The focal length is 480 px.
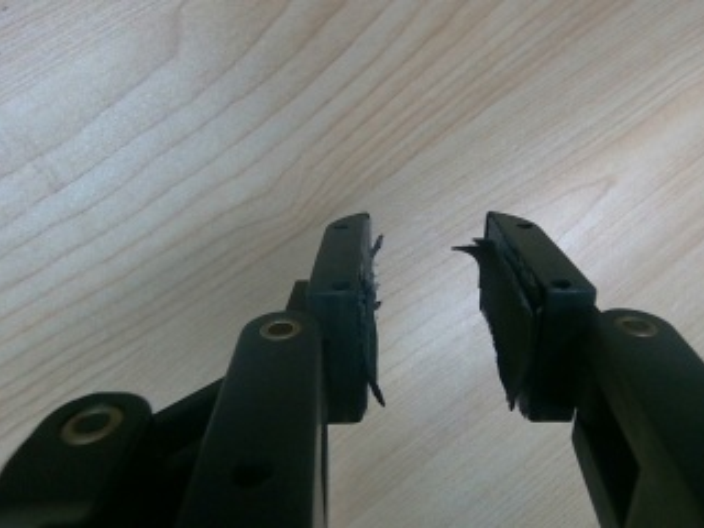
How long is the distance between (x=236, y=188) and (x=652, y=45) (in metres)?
0.168

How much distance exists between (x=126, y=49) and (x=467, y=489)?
18.9cm

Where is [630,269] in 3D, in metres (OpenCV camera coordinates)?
(0.108, 0.002, 0.175)

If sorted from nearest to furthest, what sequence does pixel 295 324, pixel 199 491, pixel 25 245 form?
pixel 199 491 < pixel 295 324 < pixel 25 245

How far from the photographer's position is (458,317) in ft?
0.555

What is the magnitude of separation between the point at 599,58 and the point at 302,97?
0.114 meters

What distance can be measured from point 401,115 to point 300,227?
53mm

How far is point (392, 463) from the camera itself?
16.7 cm

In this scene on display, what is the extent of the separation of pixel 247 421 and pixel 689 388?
0.058 metres

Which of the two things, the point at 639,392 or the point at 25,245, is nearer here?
the point at 639,392

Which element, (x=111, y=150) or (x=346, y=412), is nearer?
(x=346, y=412)

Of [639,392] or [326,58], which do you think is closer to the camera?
[639,392]

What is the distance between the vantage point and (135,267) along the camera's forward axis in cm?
16.0

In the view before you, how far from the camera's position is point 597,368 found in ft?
0.235

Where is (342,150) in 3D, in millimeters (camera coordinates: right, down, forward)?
(-3, -39, 166)

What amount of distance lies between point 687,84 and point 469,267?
11.6cm

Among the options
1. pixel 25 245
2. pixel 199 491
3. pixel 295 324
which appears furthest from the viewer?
pixel 25 245

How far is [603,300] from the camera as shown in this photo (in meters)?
0.175

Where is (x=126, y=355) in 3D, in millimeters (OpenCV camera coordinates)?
(-72, 29, 160)

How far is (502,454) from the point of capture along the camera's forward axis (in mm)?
170

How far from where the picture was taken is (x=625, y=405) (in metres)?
0.061

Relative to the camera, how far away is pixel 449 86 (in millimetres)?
169

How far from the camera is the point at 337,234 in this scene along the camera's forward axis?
105mm
